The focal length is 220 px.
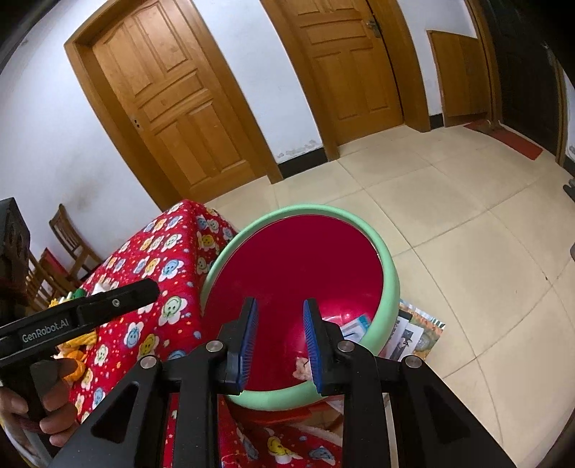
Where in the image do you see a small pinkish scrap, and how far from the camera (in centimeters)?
(300, 367), 35.0 centimeters

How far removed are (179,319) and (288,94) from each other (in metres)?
1.416

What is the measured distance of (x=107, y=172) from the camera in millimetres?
1264

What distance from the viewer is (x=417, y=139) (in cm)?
133.7

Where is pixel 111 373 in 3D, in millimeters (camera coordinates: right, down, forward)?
(-207, 154, 175)

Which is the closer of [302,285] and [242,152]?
[302,285]

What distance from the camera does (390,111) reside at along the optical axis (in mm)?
1486

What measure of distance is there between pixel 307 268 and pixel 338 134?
1601 mm

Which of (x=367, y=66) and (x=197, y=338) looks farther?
(x=367, y=66)

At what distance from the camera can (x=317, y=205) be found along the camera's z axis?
0.277m

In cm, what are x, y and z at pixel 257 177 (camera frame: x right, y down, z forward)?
(-19.9, -55.2, 172.6)

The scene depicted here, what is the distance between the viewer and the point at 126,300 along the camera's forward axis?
119 mm

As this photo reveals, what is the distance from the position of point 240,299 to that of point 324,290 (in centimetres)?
14.8

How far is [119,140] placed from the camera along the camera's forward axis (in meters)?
1.144

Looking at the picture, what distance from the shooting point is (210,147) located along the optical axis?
4.981 ft

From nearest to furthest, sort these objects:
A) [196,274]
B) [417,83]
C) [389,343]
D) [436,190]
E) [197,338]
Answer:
1. [197,338]
2. [196,274]
3. [389,343]
4. [436,190]
5. [417,83]

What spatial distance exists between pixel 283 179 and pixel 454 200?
1142 millimetres

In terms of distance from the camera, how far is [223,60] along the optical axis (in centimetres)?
95.3
